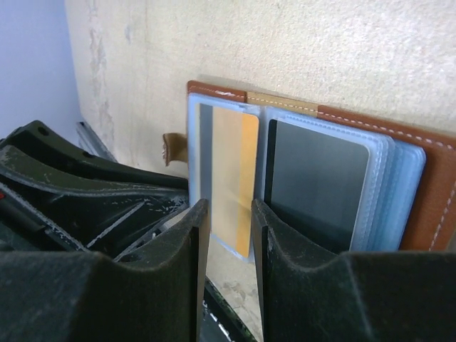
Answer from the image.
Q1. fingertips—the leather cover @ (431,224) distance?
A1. 89 mm

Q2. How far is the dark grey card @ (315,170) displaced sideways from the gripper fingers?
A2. 34 mm to the right

